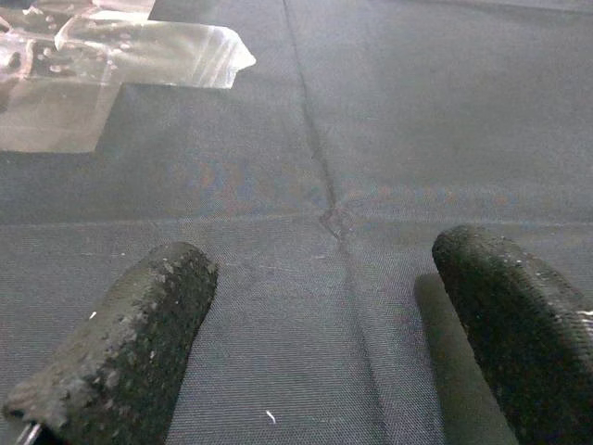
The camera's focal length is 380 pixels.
pixel (462, 265) distance from pixel (25, 252) (centimeters):
12.4
depth reading for pixel (49, 190) (centimeters):
13.2
pixel (556, 91) camera depth (centimeters):
19.7
pixel (126, 44) → pixel (451, 58) length (centimeters):
17.0
pixel (556, 91) / pixel (49, 190) distance (centimeters):
23.6
camera depth of pixel (462, 265) (centimeters):
8.5
pixel (557, 205) distance from viewpoint (centimeters):
14.5
sensor-to-pixel (451, 58) distance (centimeters):
20.9
